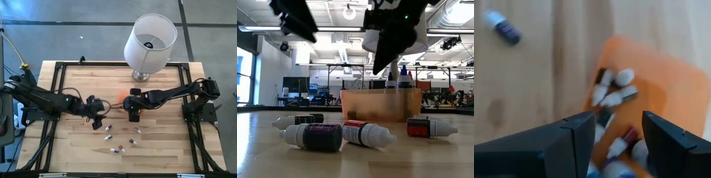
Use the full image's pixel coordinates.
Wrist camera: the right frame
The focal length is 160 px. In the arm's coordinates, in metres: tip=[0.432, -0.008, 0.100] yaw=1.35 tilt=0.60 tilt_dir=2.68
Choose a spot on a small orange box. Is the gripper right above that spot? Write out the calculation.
Small orange box: pixel (667, 94)
Going straight down, the gripper lands at: (604, 120)
Offset right in the image ≈ 0.096 m
Offset up in the image ≈ 0.039 m
Image right, in the arm's axes = (cos(yaw), sin(yaw)) = (cos(1.35), sin(1.35)) = (0.219, 0.976)
Image up, in the arm's axes = (-sin(yaw), cos(yaw)) = (-0.976, 0.219)
Move = offset right · image right + offset up · image up = 0.096 · (0.219, 0.976) + 0.039 · (-0.976, 0.219) = (-0.017, 0.102) m
Goal = tip + move = (0.432, -0.008) + (-0.017, 0.102) = (0.415, 0.094) m
Distance to move = √((-0.017)² + 0.102²) = 0.103 m
Lined up (within 0.02 m)? 0.103 ≥ 0.02, so no
